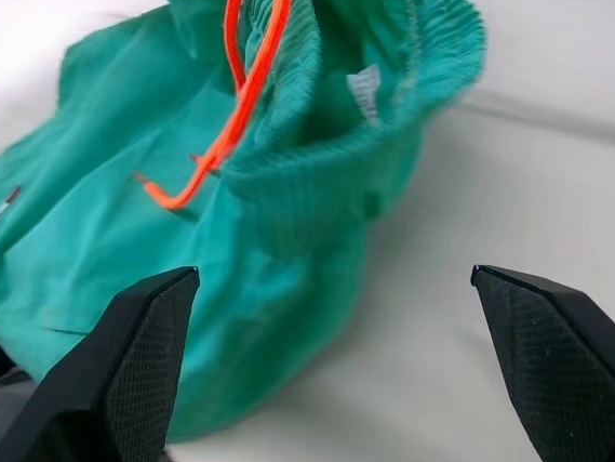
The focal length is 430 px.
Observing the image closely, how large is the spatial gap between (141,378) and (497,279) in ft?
0.24

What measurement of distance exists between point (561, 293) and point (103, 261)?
16.6 cm

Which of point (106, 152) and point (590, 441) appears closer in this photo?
point (590, 441)

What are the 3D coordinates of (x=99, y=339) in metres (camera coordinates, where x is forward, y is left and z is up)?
(0.065, 0.032, -0.017)

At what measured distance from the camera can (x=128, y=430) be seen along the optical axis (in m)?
0.06

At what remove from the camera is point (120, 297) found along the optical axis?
3.03 inches

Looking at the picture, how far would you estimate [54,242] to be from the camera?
18.9 centimetres

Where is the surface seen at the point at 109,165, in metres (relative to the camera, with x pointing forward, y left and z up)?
(0.222, 0.104, 0.035)

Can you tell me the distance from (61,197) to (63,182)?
0.033 ft

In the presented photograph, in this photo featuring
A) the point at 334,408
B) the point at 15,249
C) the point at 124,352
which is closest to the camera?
the point at 124,352

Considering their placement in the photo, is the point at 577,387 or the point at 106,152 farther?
the point at 106,152

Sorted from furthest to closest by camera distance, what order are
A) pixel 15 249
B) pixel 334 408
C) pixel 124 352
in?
pixel 15 249
pixel 334 408
pixel 124 352

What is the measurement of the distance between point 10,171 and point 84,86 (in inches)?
2.74

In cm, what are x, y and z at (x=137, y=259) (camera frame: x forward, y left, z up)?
(17.8, 7.2, -1.2)

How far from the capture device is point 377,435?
0.13 metres

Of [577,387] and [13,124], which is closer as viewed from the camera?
[577,387]

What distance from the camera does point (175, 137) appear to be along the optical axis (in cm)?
22.9

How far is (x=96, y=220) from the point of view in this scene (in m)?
0.19

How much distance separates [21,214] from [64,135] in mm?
53

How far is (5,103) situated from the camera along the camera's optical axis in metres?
0.30

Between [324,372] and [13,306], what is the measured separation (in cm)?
14.1

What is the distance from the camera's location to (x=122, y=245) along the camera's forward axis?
18.2 cm

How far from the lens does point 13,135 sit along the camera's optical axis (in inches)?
11.03
